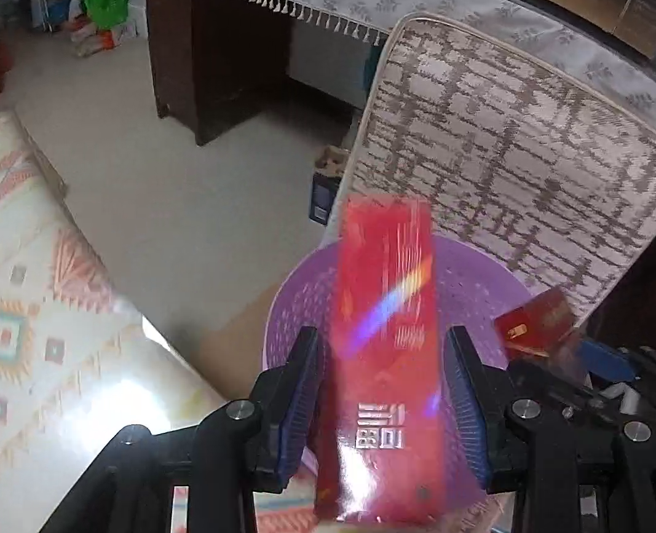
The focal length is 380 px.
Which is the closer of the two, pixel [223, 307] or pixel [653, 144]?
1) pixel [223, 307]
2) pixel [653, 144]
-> 2
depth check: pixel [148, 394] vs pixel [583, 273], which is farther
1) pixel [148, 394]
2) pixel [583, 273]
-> 2
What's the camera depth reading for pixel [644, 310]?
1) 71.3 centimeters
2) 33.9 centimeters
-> 1
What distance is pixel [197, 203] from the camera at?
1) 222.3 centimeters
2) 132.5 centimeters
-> 2
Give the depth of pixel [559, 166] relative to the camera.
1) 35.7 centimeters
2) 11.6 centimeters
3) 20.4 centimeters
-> 1
